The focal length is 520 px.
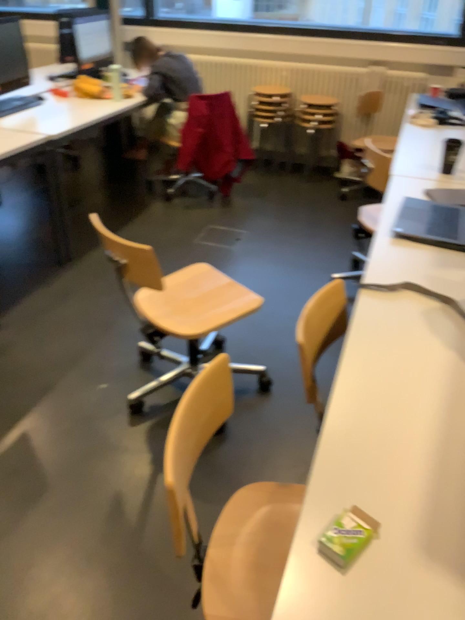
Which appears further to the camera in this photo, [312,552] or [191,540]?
[191,540]

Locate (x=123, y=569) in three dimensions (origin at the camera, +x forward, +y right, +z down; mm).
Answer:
(1488, -308, 759)

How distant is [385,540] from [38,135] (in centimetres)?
262

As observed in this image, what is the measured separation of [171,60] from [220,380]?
3.30 m

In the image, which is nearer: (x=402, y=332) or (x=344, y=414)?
(x=344, y=414)

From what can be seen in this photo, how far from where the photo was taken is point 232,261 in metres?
3.16

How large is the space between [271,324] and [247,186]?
2.05 metres

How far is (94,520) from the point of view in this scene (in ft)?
5.30

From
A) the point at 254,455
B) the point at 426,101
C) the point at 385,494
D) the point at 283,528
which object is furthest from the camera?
the point at 426,101

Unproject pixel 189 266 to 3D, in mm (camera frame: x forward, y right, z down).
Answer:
(2180, -178, -154)

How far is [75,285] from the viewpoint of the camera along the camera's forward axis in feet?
9.40

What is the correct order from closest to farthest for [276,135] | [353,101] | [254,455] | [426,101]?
[254,455] < [426,101] < [353,101] < [276,135]

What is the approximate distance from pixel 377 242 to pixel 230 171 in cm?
243

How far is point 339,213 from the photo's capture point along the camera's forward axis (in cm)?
385

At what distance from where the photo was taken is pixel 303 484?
1445 mm

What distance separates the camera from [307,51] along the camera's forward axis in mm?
4375

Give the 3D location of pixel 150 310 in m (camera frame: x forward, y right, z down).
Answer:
(1.89, -0.30, 0.02)

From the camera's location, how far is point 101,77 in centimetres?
360

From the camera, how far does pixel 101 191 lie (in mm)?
4047

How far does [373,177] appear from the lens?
2.55 meters

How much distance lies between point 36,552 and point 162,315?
2.73 ft

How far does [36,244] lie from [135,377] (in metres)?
1.54
